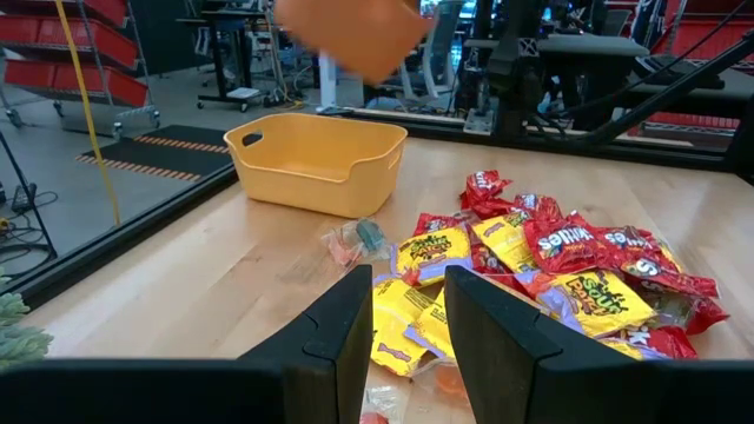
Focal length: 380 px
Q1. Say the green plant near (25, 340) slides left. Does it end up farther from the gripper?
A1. Yep.

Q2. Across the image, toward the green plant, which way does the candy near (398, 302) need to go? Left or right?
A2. left

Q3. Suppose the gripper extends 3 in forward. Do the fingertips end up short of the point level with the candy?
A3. Yep.

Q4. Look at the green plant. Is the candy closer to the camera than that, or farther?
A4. farther

